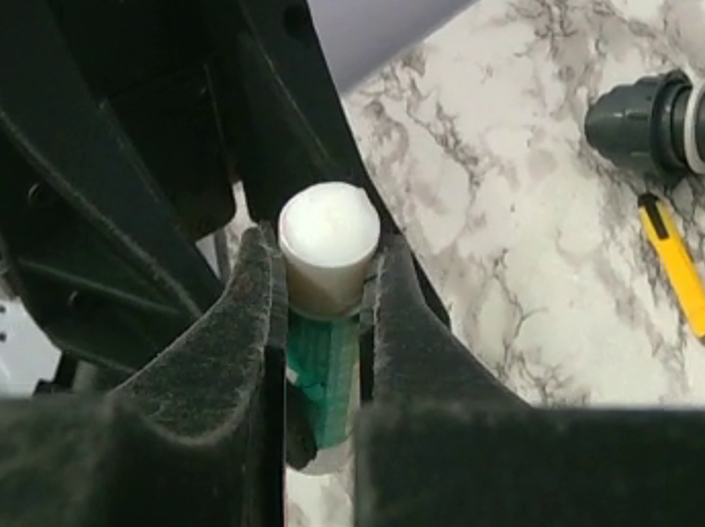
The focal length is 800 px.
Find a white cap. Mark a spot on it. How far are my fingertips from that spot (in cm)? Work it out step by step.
Where the fingertips would meet: at (344, 252), depth: about 14.9 cm
White cap: at (325, 221), depth: about 13.3 cm
Ahead = object depth - fingertip depth = 13.3 - 14.9 = -1.6 cm
Right of the fingertips: about -0.3 cm
Down from the fingertips: about -0.7 cm
Straight-line distance = sqrt(ahead^2 + right^2 + down^2) = sqrt((-1.6)^2 + (-0.3)^2 + (-0.7)^2) = 1.8 cm
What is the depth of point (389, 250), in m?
0.132
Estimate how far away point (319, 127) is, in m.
0.177
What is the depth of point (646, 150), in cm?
46.6
